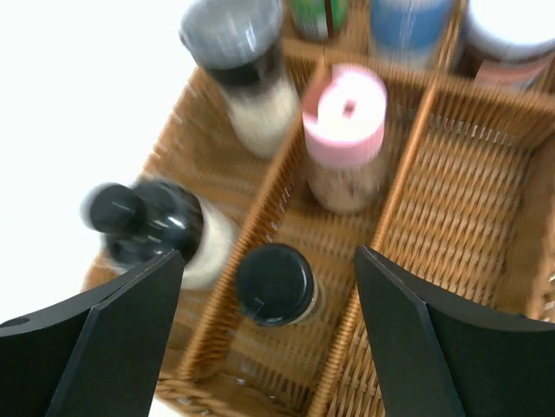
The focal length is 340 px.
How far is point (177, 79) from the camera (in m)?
0.376
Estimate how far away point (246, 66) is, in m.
0.197
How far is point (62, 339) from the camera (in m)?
0.068
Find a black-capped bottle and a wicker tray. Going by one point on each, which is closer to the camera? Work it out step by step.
Black-capped bottle: at (276, 282), depth ~ 17.9 cm
Wicker tray: at (410, 159), depth ~ 23.6 cm
Depths: 17.9 < 23.6
Closer to the camera: black-capped bottle
